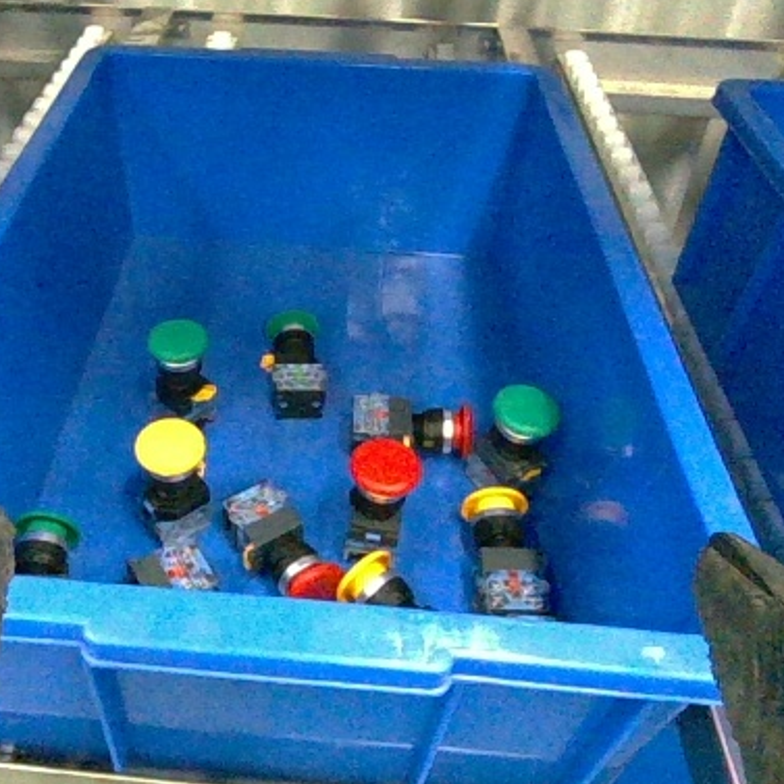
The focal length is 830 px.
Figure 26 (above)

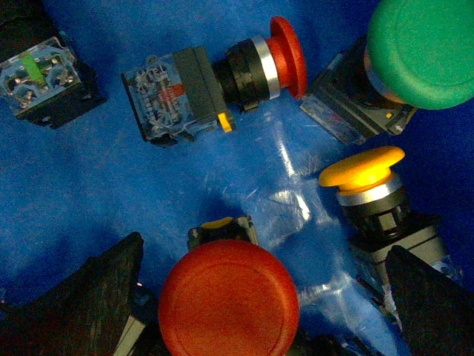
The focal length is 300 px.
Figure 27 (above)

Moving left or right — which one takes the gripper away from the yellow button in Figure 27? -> left
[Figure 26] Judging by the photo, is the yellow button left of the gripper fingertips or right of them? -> left
